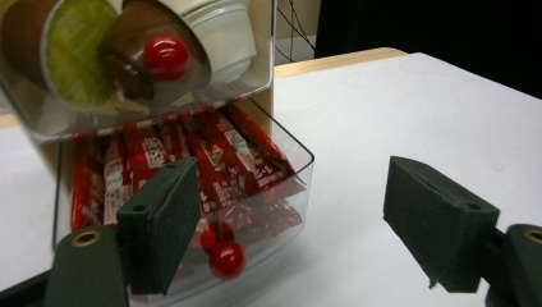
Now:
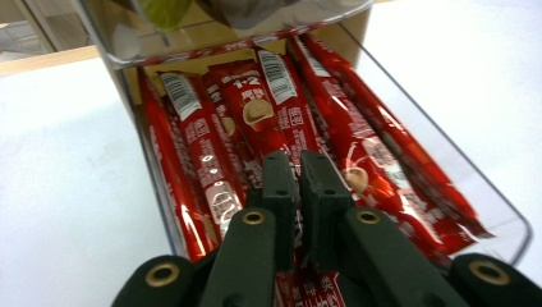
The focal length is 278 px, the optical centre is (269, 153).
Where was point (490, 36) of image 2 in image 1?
[410, 99]
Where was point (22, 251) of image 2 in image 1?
out of view
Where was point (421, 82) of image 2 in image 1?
[350, 139]
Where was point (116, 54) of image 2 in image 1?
[41, 131]
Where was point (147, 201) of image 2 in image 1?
hidden
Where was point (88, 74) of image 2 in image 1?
hidden
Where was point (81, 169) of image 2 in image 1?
[19, 228]
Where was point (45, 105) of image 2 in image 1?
out of view
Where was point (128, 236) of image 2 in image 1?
hidden
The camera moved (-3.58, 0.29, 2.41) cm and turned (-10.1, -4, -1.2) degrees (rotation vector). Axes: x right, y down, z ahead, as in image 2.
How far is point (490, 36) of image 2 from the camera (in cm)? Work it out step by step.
Match in image 1: (410, 99)
Lens distortion: small
Corrected for the turn = (410, 99) rotated by (10.1, 4, 1.2) degrees = (445, 46)
Shift in x = 445 − 490 = -45 px
Pixels from centre = 445 − 269 = 176 px
Depth = (focal length × move right − pixels from centre × move ahead) / shift = (278 × (-3.58) − 176 × 2.41) / (-45) = (-995.24 − 424.16) / (-45) = -1419.4 / (-45) = 31.5 cm
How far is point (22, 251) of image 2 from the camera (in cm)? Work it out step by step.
Match in image 1: out of view, so can't triangulate
Depth ≈ 16.3 cm
